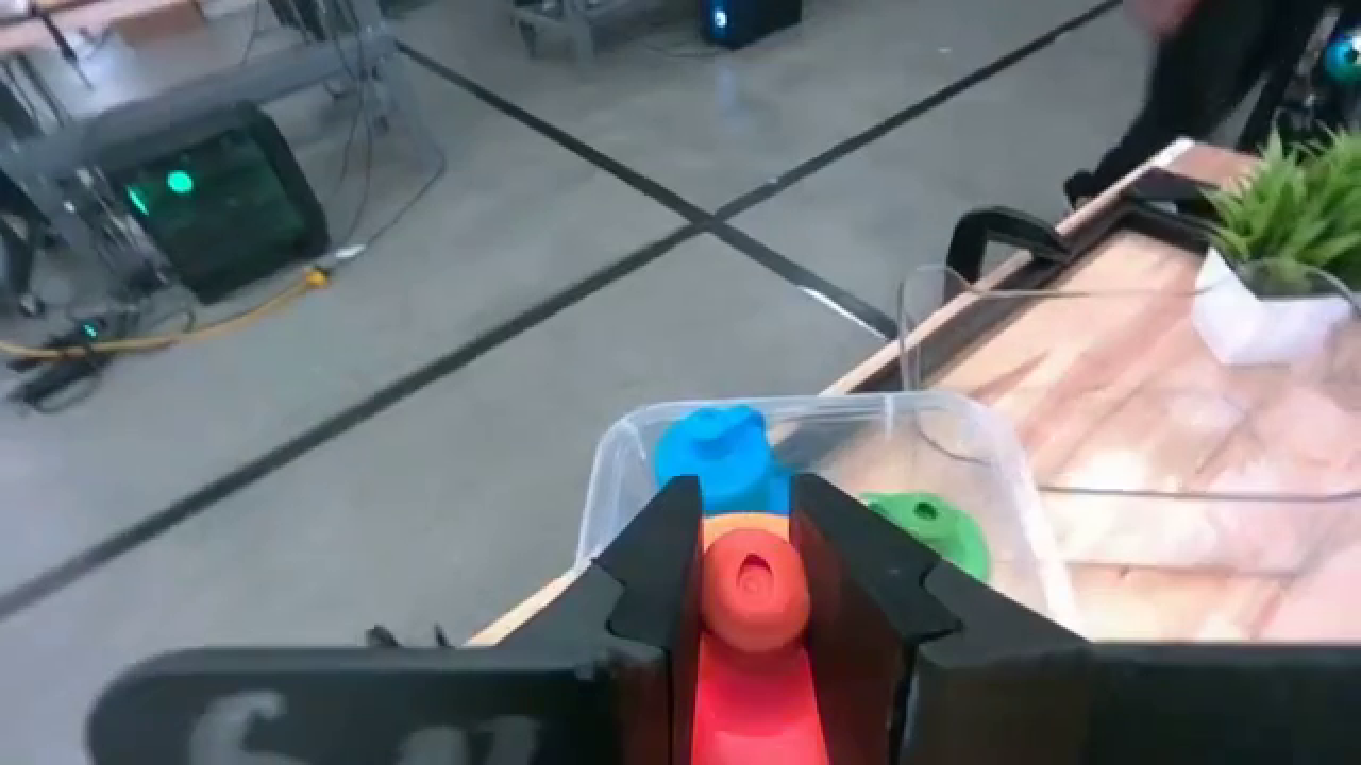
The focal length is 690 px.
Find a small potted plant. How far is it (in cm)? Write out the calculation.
Pixel: (1279, 279)
Opposite edges: (1277, 137), (1277, 362)
Apparent span = 362 − 137 = 225 px
Real span ≈ 15.3 cm
Depth = focal length × real span ÷ apparent span = 690 × 15.3 ÷ 225 = 46.9 cm
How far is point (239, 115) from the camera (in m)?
2.183
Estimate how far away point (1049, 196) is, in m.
2.148
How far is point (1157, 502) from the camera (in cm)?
43.2
